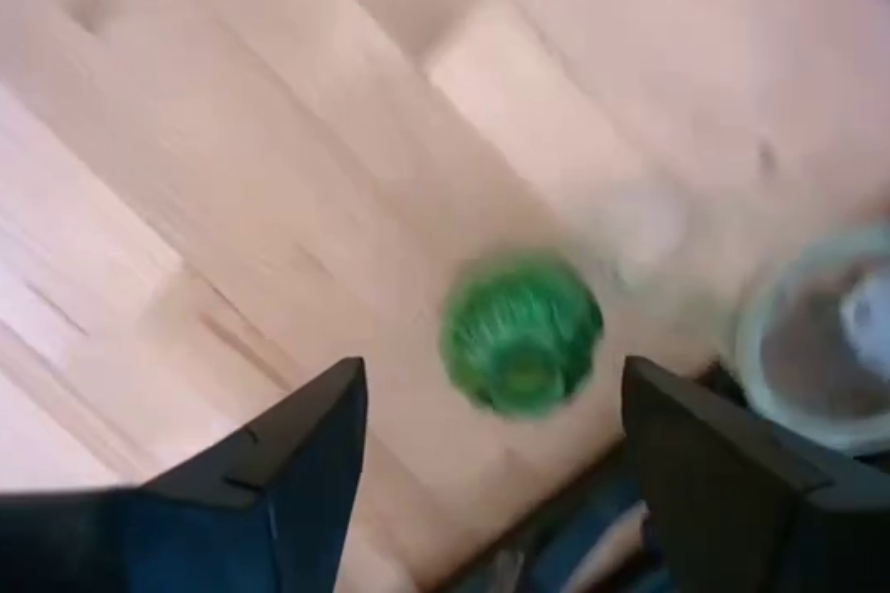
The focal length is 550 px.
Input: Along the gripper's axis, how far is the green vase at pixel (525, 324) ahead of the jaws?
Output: 0.082 meters from the fingertips.
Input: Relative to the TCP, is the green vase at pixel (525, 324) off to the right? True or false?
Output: true
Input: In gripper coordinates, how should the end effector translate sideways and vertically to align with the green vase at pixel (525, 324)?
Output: Shift 0.016 meters right and 0.023 meters down.
